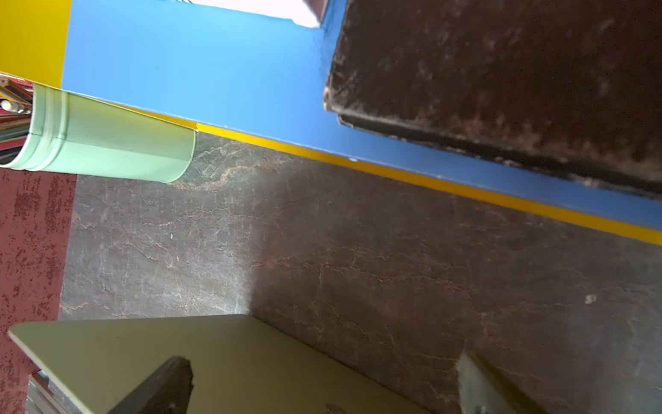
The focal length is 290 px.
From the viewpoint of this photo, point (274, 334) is 29.6 cm away.
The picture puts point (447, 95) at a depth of 9.5 cm.
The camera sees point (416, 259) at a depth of 25.9 cm.
